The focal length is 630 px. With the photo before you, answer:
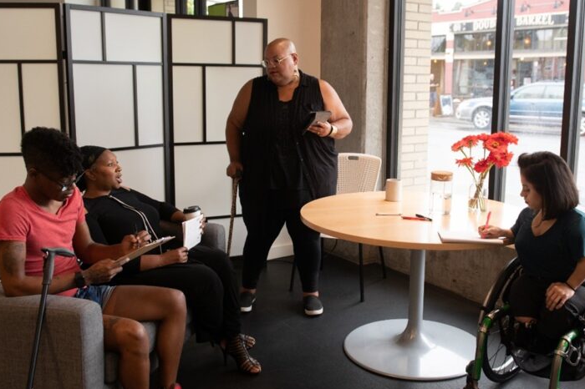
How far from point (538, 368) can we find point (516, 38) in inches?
82.9

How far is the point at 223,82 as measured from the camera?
4436 mm

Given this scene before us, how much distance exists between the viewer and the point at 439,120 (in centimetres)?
433

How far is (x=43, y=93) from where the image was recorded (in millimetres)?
3846

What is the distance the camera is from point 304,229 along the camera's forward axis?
3.62 m

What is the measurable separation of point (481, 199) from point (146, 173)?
7.40ft

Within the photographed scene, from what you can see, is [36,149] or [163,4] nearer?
[36,149]

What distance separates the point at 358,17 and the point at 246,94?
48.6 inches

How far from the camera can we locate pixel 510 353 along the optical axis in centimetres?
245

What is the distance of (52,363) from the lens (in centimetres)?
211

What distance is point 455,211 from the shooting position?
309 centimetres

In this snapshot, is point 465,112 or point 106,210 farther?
point 465,112

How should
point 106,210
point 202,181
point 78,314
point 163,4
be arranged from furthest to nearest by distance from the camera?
point 163,4
point 202,181
point 106,210
point 78,314

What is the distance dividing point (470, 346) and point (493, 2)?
2063mm

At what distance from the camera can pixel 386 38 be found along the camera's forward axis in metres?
4.44

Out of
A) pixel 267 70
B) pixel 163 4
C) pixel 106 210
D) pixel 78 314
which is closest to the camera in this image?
pixel 78 314

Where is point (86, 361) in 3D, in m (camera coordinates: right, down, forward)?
(-0.66, 0.54, 2.09)

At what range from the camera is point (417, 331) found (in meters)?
3.15

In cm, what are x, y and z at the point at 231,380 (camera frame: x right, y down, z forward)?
(-27, 85, 292)

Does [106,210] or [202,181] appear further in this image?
[202,181]

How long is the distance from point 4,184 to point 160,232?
1.40 meters

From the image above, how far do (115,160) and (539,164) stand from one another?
178 cm

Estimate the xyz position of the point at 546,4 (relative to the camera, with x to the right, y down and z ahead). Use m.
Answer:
(1.44, -1.07, 3.43)
